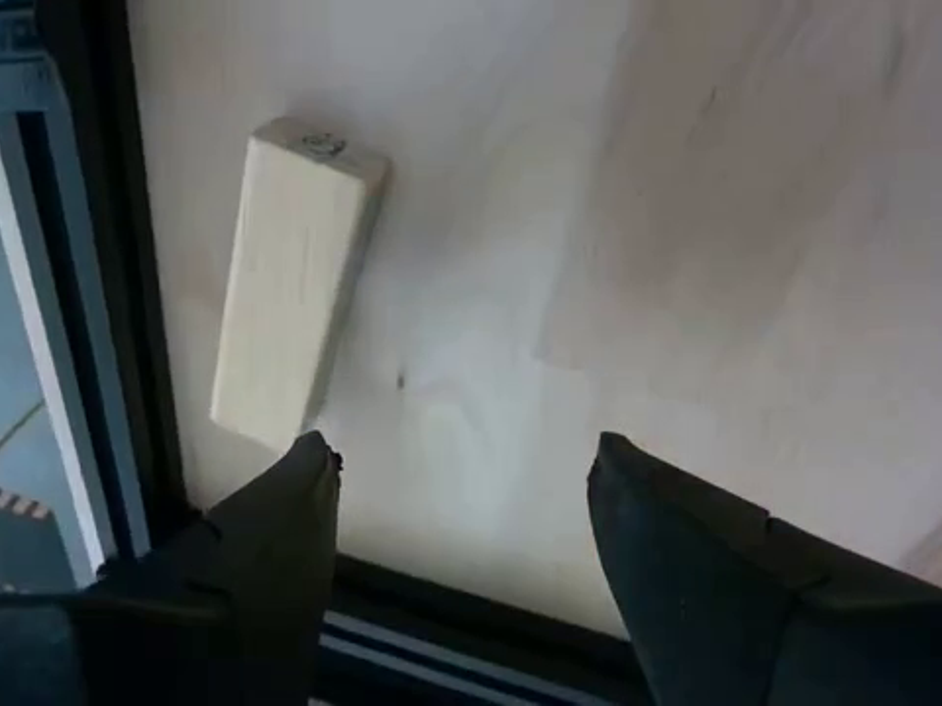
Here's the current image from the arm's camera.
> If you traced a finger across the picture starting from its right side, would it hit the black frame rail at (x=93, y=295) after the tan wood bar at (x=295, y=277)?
Yes
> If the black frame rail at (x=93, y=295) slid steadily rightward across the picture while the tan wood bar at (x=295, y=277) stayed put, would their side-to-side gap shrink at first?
Yes
